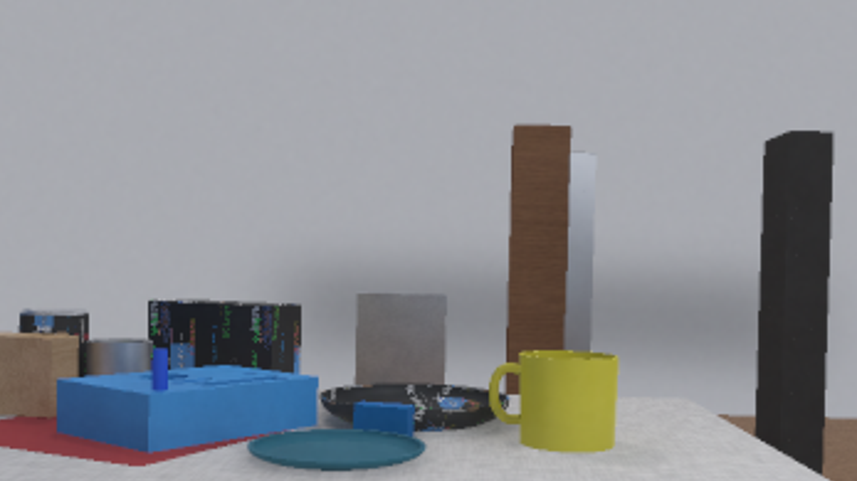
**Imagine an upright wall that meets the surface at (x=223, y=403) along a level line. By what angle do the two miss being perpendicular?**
90 degrees.

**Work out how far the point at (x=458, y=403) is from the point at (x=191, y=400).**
359 mm.

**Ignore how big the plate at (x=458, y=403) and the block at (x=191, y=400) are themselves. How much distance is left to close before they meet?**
10 mm.

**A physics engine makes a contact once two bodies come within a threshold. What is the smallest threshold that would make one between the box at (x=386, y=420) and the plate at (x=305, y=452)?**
14 mm.

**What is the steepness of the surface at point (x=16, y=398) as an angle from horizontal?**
90 degrees.

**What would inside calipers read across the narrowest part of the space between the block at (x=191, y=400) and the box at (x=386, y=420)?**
69 mm.

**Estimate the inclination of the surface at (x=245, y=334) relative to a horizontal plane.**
90 degrees.

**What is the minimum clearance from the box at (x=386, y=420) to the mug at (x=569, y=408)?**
74 mm.

